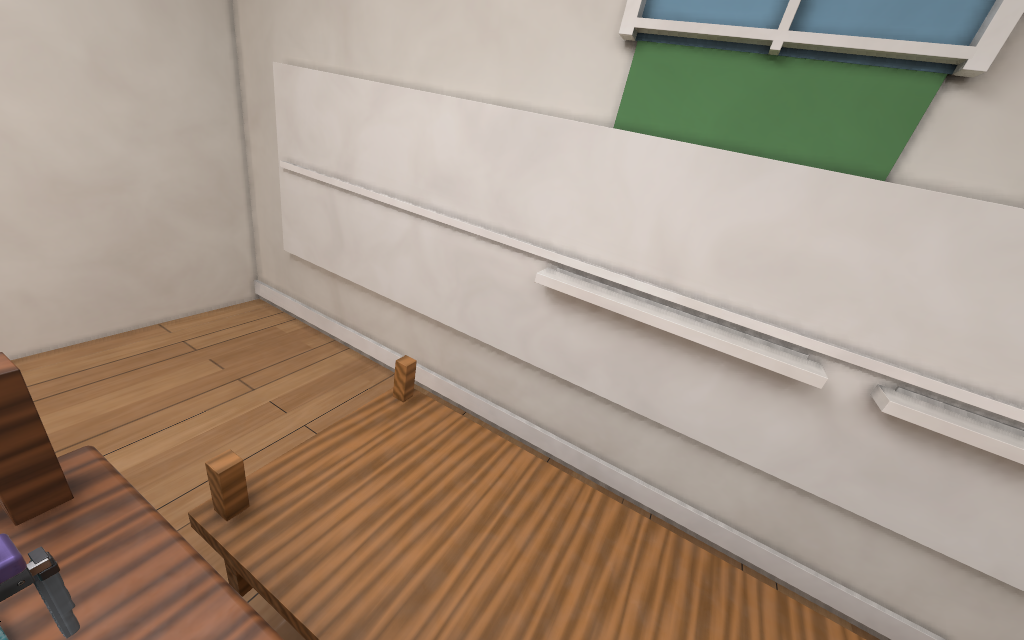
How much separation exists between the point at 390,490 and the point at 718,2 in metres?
1.653

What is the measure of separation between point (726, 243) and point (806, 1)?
651mm

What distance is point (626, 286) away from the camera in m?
1.451

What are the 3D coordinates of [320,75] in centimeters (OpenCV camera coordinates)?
(-91.5, -116.8, 184.0)

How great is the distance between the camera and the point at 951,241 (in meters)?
1.013

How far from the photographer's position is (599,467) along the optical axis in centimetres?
179.5

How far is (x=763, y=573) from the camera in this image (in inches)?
62.96

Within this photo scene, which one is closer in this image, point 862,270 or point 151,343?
point 862,270

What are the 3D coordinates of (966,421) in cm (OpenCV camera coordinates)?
(125.8, 28.1, 106.6)

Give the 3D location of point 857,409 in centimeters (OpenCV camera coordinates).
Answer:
(109.7, 28.4, 122.2)

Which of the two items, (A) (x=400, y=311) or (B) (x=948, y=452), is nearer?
(B) (x=948, y=452)

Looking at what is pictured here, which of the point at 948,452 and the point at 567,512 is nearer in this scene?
the point at 567,512

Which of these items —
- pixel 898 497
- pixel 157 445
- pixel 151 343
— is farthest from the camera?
pixel 151 343

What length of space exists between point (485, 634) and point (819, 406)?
1.227 m

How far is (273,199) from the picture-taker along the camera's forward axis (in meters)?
2.380

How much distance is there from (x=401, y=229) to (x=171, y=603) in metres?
1.605

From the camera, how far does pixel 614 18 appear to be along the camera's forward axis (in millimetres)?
1267

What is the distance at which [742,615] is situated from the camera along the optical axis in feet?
2.963

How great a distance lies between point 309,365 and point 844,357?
7.985 feet

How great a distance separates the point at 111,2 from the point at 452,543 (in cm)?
263.4

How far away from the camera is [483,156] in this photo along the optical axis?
156.8 cm

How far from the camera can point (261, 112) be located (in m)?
2.197

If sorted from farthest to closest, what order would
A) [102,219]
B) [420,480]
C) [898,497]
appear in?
[102,219] > [898,497] > [420,480]
